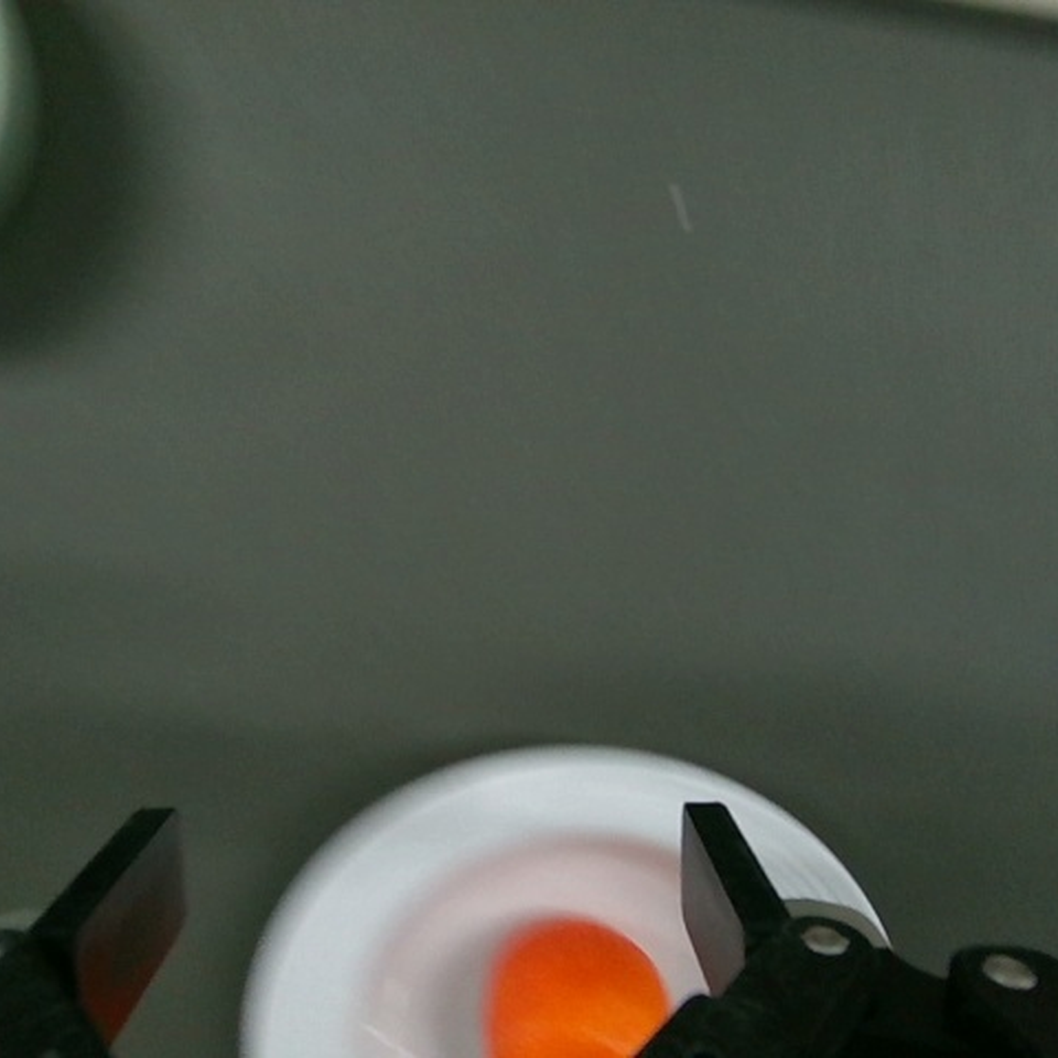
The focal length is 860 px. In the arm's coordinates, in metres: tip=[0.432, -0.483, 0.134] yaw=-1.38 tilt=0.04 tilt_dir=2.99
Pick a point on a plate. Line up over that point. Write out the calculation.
Plate: at (417, 882)
Where the gripper would land: (465, 664)
Offset right in the image ≈ -0.017 m
Offset up in the image ≈ -0.068 m
Image right, in the arm's axes = (cos(yaw), sin(yaw)) = (cos(-1.38), sin(-1.38)) = (0.190, -0.982)
Image up, in the arm's axes = (-sin(yaw), cos(yaw)) = (0.982, 0.190)
Move = offset right · image right + offset up · image up = -0.017 · (0.190, -0.982) + (-0.068) · (0.982, 0.190) = (-0.070, 0.004) m
Goal = tip + move = (0.432, -0.483) + (-0.070, 0.004) = (0.362, -0.479) m
Length of the move = √((-0.070)² + 0.004²) = 0.070 m
Already lined up (within 0.02 m)? 0.070 ≥ 0.02, so no
